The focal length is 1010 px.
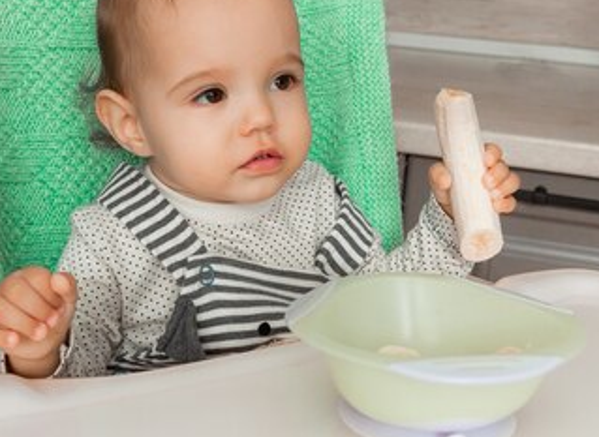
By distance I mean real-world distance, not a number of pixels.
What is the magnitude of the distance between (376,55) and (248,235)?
242 mm

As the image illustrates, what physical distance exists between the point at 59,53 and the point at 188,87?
146 mm

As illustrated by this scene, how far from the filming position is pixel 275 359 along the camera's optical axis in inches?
25.3

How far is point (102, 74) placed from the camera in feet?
2.89

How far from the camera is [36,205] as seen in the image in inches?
35.1

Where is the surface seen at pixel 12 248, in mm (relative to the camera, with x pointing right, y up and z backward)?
(-256, -27, -890)

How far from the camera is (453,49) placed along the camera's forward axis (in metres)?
1.64

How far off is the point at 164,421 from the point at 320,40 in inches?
21.0

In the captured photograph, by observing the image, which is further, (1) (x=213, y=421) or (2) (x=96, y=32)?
(2) (x=96, y=32)

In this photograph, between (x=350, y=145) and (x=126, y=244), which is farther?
(x=350, y=145)

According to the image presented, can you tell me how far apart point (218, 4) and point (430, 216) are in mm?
284

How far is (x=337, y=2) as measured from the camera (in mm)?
999

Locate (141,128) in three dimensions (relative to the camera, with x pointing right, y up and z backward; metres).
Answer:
(-0.13, 0.08, -0.85)

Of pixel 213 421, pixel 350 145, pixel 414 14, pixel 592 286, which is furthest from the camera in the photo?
pixel 414 14

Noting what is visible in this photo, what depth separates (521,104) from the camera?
1306 mm

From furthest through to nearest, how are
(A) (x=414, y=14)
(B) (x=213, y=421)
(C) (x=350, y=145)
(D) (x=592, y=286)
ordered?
1. (A) (x=414, y=14)
2. (C) (x=350, y=145)
3. (D) (x=592, y=286)
4. (B) (x=213, y=421)

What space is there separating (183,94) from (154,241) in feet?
0.42

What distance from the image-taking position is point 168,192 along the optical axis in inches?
35.2

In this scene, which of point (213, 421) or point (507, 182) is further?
point (507, 182)

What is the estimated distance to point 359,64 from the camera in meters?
1.01

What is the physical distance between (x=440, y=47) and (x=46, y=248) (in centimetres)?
92

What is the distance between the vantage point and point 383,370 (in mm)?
504

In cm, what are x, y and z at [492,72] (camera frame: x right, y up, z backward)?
(29, 22, -151)
